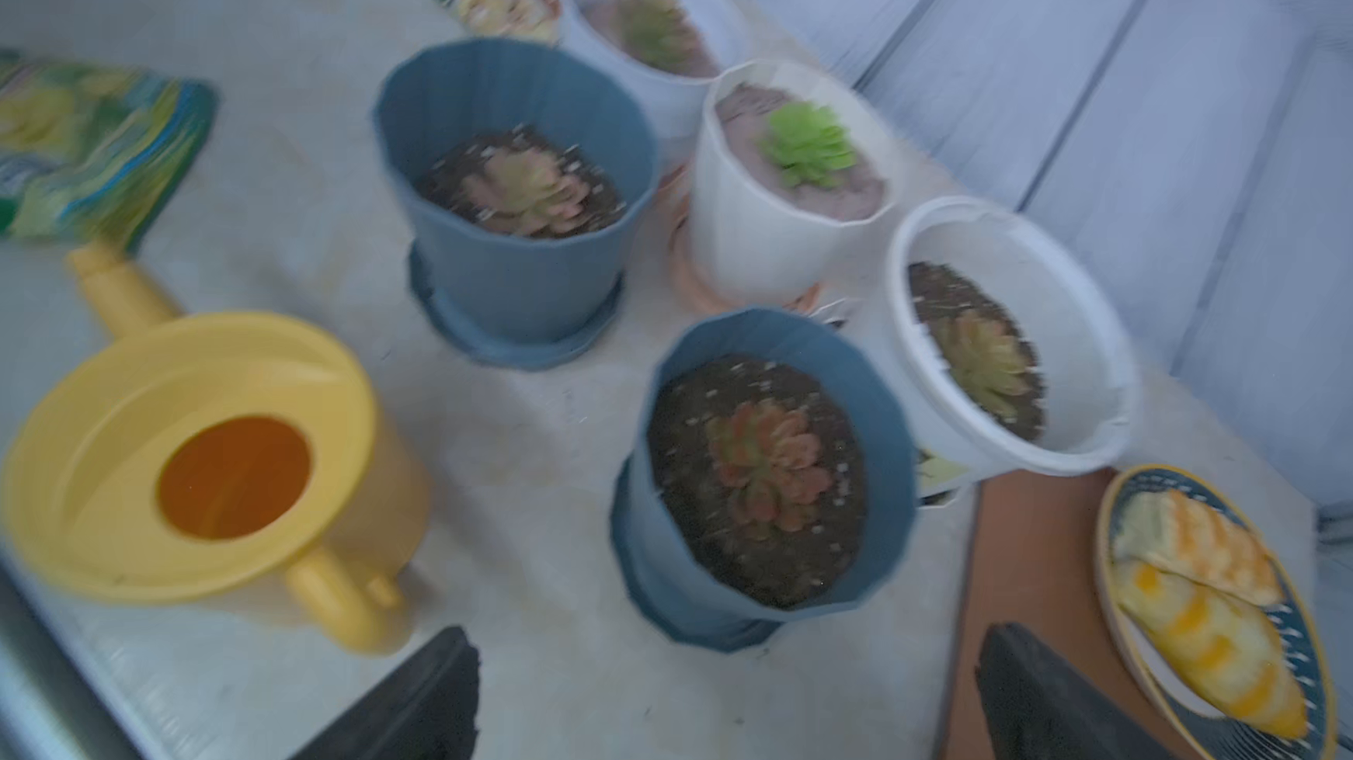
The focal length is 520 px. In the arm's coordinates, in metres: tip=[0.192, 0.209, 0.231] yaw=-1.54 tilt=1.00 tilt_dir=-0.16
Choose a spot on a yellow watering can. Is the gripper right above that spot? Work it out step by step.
Yellow watering can: pixel (213, 472)
Spot straight below the gripper: (615, 646)
Gap right in the picture ≈ -0.161 m
Gap up in the picture ≈ 0.048 m
Picture right, in the arm's axes = (cos(yaw), sin(yaw)) = (cos(-1.54), sin(-1.54)) = (0.031, -1.000)
Picture up, in the arm's axes = (-sin(yaw), cos(yaw)) = (1.000, 0.031)
Move = gap right * picture right + gap up * picture up = -0.161 * (0.031, -1.000) + 0.048 * (1.000, 0.031) = (0.043, 0.162) m
Target = tip + move = (0.192, 0.209) + (0.043, 0.162) = (0.235, 0.371) m
Distance to move = sqrt(0.043^2 + 0.162^2) = 0.168 m
Lined up (within 0.02 m)? 0.168 >= 0.02, so no
